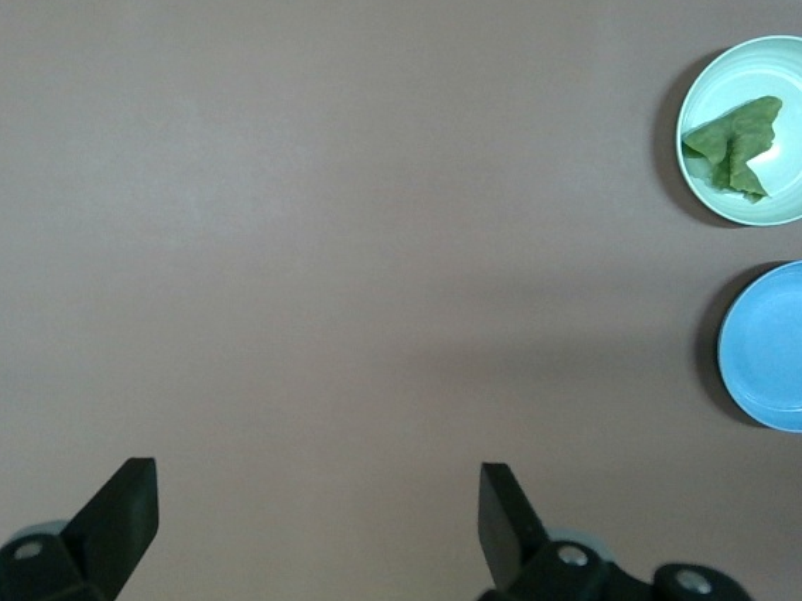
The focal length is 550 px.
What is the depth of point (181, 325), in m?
0.636
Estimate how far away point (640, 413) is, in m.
0.639
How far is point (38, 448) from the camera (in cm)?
65.3
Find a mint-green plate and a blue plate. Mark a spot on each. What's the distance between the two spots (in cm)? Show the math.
Mint-green plate: at (763, 67), depth ≈ 59.1 cm
Blue plate: at (760, 347), depth ≈ 62.2 cm
Gap in the image plane ≈ 30.9 cm
Depth gap = 62.2 − 59.1 = 3.1 cm
Total distance = √(gap in the image plane² + depth gap²) = √(30.9² + 3.1²) = 31.1 cm
